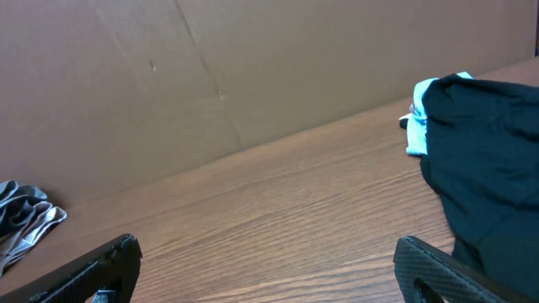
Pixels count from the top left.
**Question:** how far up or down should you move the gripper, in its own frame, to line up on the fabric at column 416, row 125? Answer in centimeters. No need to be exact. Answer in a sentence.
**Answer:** In the end effector's frame, the vertical correction needed to align with the fabric at column 416, row 125 is 8 cm down.

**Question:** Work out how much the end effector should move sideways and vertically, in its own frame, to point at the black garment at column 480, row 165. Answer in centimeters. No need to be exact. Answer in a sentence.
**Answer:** To line the gripper up with the black garment at column 480, row 165 in its own frame, it should move 23 cm right and 7 cm down.

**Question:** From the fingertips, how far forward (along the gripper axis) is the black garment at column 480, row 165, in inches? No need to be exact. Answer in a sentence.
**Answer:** To be level with the black garment at column 480, row 165, the gripper must still advance 8 in.

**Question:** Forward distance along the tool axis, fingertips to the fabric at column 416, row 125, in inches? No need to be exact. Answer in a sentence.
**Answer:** Counting only the direction the gripper points, the fabric at column 416, row 125 is ahead of the jaw tips by 14 in.

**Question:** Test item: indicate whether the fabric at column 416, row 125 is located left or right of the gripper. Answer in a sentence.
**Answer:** To line up with the fabric at column 416, row 125, the gripper must shift right.

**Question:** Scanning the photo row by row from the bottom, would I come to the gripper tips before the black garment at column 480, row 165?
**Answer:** Yes.

